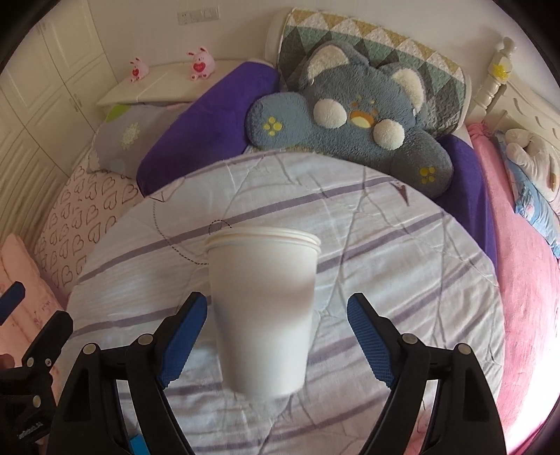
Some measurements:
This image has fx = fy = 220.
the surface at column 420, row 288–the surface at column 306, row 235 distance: 13 cm
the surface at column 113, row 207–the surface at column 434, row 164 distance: 113 cm
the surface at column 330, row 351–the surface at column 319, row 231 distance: 10 cm
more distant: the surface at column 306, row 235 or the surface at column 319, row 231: the surface at column 319, row 231
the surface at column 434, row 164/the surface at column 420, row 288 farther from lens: the surface at column 434, row 164
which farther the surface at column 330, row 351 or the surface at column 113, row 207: the surface at column 113, row 207
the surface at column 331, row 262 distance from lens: 17 cm
